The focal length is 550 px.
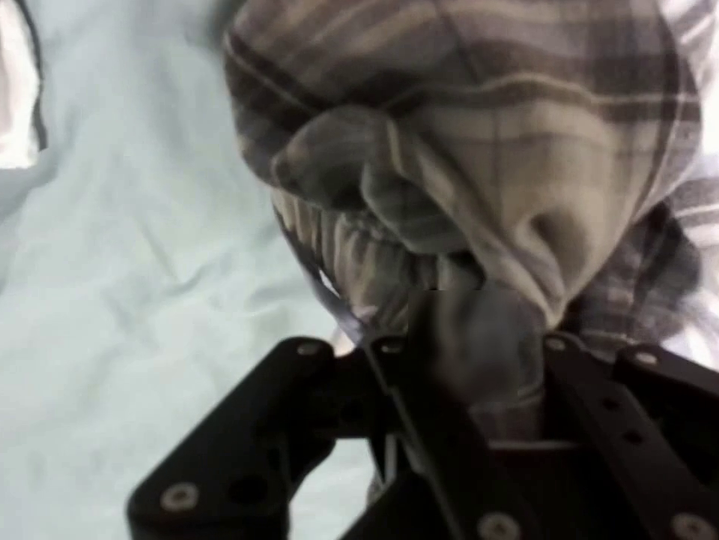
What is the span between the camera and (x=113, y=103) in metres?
0.33

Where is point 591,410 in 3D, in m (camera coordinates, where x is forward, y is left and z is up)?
(0.098, -0.041, -0.025)

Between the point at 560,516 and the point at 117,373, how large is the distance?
16.83 inches

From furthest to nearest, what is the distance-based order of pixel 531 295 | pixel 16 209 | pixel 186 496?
pixel 16 209 → pixel 531 295 → pixel 186 496

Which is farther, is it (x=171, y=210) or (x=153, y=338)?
(x=153, y=338)

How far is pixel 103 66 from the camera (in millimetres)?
313

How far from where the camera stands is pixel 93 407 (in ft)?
1.50

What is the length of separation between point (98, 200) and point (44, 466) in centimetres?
27.1

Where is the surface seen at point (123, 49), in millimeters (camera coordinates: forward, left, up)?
(309, 131, 123)

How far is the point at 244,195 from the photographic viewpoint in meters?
0.36

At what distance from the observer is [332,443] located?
124mm

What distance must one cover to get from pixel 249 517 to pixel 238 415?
2.1 cm

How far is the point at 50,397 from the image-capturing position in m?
0.45

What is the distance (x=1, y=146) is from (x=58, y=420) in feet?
0.84

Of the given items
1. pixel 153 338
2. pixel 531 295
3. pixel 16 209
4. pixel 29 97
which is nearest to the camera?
pixel 531 295

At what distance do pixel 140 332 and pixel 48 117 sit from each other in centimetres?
16.8

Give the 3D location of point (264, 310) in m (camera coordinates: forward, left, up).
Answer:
(0.413, 0.072, -0.030)

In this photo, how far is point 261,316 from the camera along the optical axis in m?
0.42

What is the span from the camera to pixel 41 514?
1.693 ft

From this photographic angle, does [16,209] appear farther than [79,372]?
No

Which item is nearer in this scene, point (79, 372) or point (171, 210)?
point (171, 210)

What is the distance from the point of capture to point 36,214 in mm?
368

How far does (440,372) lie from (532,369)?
0.061 ft
